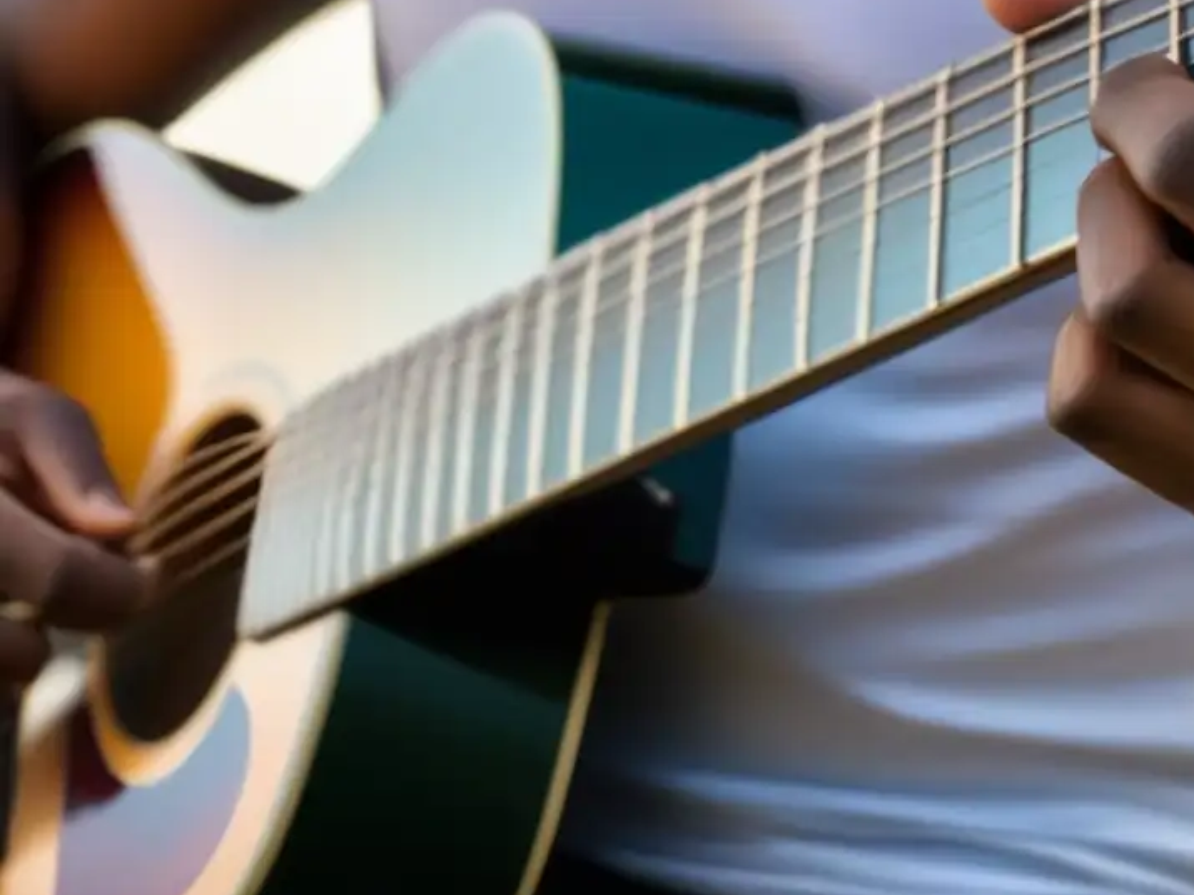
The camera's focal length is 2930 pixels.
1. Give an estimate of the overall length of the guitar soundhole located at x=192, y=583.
Approx. 10.0 cm
